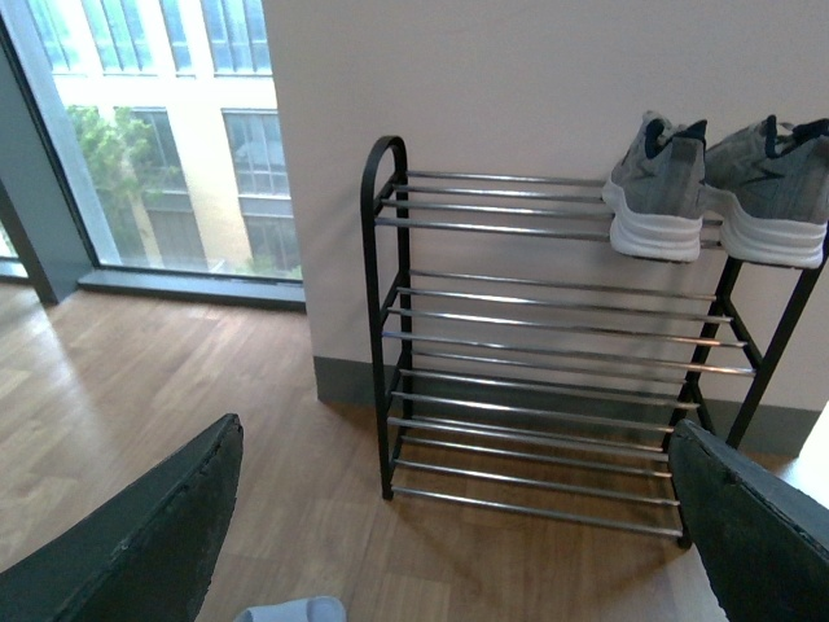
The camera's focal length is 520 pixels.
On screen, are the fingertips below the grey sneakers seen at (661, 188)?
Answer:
Yes.
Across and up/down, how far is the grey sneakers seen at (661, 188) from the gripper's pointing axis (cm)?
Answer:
You'd move 21.4 centimeters right and 6.2 centimeters down.
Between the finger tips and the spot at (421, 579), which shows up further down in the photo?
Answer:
The spot at (421, 579) is further down in the photo.
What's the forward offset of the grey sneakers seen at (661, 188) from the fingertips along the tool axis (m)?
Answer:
That'd be 0.387 meters.
